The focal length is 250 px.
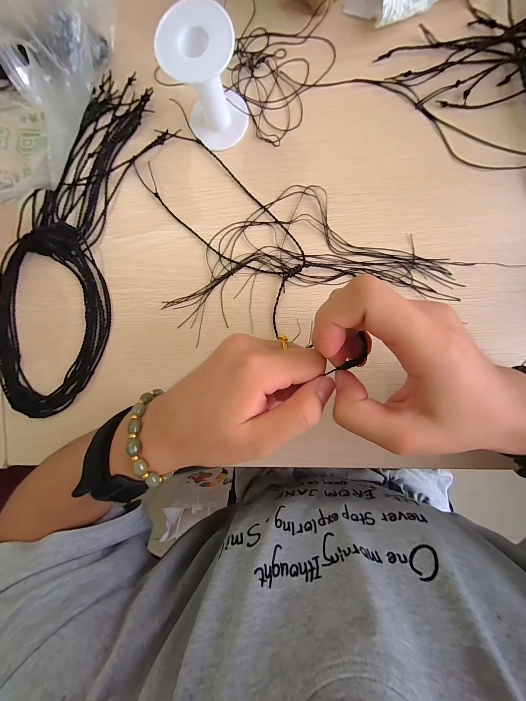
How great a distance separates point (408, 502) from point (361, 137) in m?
0.354

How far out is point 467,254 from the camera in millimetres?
219

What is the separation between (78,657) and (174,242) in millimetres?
310

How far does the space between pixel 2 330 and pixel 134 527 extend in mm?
250

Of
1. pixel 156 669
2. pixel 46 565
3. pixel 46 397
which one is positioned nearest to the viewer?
pixel 156 669

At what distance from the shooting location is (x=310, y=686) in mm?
136

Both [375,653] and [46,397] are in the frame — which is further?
[46,397]

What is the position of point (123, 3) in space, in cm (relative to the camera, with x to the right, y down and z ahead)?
(-13.9, -35.0, 23.9)

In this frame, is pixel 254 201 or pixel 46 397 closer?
pixel 254 201

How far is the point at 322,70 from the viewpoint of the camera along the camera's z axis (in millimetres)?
225

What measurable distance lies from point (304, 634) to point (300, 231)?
0.295 meters

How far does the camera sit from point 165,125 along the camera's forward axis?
240 mm

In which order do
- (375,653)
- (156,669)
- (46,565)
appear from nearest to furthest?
1. (375,653)
2. (156,669)
3. (46,565)

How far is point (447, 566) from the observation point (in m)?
0.181

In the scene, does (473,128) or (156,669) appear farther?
(473,128)

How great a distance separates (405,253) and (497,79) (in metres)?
0.169

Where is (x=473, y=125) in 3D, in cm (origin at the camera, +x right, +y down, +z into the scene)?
(19.0, -20.3, 21.2)

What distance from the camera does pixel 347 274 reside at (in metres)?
0.231

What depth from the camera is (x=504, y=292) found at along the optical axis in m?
0.218

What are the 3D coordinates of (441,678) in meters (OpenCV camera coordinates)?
(0.095, 0.174, 0.140)

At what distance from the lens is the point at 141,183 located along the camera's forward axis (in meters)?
0.249

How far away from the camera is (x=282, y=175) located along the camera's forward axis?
23.3cm

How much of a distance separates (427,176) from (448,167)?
0.020 m
